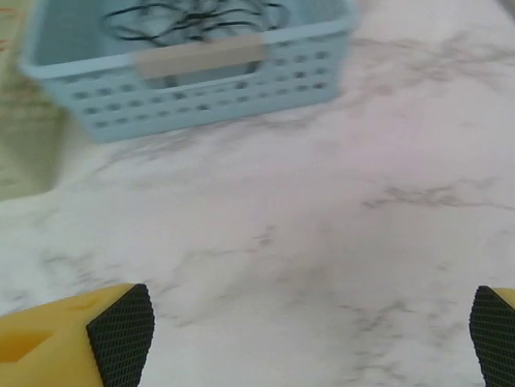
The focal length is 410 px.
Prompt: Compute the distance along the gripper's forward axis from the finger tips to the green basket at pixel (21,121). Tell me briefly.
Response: Still 169 millimetres.

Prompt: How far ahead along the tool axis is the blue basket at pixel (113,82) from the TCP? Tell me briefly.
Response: Still 176 millimetres.

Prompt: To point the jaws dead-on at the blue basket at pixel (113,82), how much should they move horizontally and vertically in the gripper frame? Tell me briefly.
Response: Approximately 124 millimetres left and 0 millimetres up.

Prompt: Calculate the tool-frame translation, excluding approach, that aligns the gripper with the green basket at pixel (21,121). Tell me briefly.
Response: Move the gripper 185 millimetres left and 23 millimetres down.

